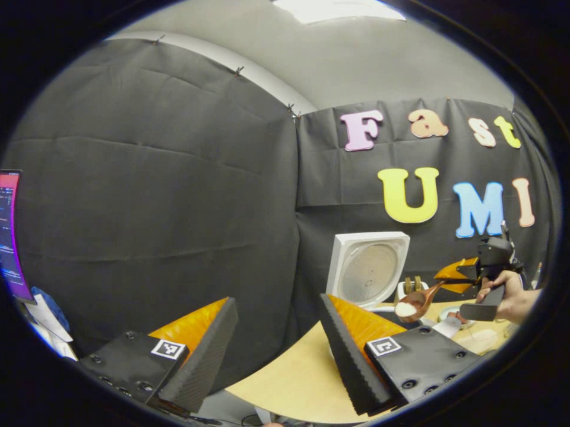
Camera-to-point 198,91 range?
About 63.5 cm.

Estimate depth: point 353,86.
Close to 213.7 cm.

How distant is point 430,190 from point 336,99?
roughly 272.2 cm

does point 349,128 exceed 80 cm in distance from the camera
yes

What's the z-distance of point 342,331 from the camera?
About 8.5 cm.

